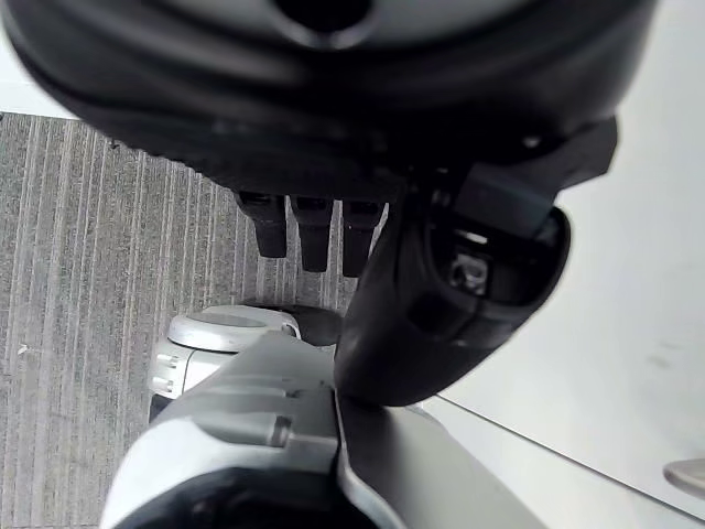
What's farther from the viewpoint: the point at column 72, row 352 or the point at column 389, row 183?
point at column 72, row 352
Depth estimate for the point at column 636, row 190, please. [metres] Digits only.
0.201
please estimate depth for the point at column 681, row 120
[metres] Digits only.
0.175
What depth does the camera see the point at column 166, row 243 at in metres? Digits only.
0.581
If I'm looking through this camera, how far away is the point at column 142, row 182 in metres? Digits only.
0.582
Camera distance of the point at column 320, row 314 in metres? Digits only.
0.607
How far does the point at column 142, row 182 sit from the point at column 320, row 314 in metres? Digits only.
0.384
